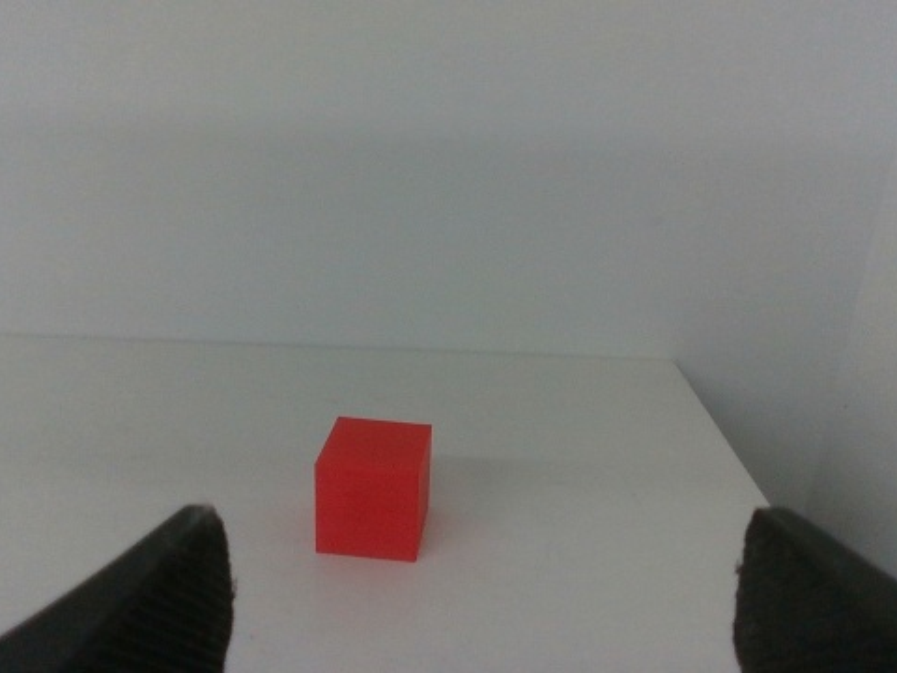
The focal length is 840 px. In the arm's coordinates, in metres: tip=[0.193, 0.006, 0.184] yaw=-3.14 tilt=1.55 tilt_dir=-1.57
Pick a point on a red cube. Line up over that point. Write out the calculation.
Red cube: at (374, 488)
Going straight down, the gripper lands: below the picture
Offset right in the picture ≈ -0.031 m
Offset up in the picture ≈ 0.251 m
Picture right, in the arm's axes = (cos(yaw), sin(yaw)) = (cos(-3.14), sin(-3.14)) = (-1.000, -0.002)
Picture up, in the arm's axes = (-sin(yaw), cos(yaw)) = (0.002, -1.000)
Move = offset right × picture right + offset up × picture up = -0.031 × (-1.000, -0.002) + 0.251 × (0.002, -1.000) = (0.032, -0.251) m
Target = tip + move = (0.193, 0.006) + (0.032, -0.251) = (0.225, -0.245) m
Distance to move = √(0.032² + (-0.251)²) = 0.253 m
Lined up already (within 0.02 m)? 0.253 ≥ 0.02, so no
